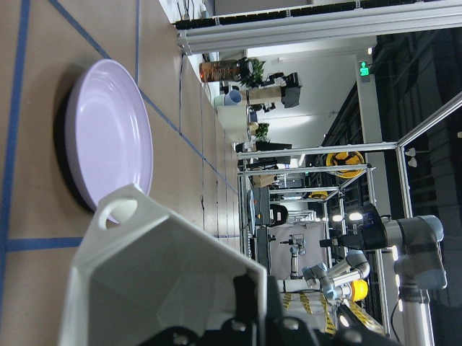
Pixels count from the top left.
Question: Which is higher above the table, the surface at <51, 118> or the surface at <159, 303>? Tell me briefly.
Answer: The one that's higher is the surface at <159, 303>.

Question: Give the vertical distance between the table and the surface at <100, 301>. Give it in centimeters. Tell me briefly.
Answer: Measured up from the table, the surface at <100, 301> is at 11.9 centimetres.

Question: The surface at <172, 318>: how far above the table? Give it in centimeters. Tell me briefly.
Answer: Measured up from the table, the surface at <172, 318> is at 15.3 centimetres.

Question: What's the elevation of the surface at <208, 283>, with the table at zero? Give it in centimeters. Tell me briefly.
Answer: Measured up from the table, the surface at <208, 283> is at 17.4 centimetres.

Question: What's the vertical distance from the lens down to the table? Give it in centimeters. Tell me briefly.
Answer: The camera is 21.0 centimetres above the table.

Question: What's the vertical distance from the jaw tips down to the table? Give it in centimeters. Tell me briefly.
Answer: The fingertips are 19.9 centimetres off the table.

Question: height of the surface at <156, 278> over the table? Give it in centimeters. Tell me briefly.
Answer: Measured up from the table, the surface at <156, 278> is at 14.5 centimetres.

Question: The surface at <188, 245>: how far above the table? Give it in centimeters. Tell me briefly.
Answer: The surface at <188, 245> is 16.2 centimetres above the table.

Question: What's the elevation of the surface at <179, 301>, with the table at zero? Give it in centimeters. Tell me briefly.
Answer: Relative to the table, the height of the surface at <179, 301> is 15.7 centimetres.

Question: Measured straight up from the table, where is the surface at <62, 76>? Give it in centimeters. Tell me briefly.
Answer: The surface at <62, 76> is 0.0 centimetres above the table.

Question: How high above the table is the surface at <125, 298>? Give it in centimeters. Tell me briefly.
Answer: The surface at <125, 298> is 12.9 centimetres above the table.

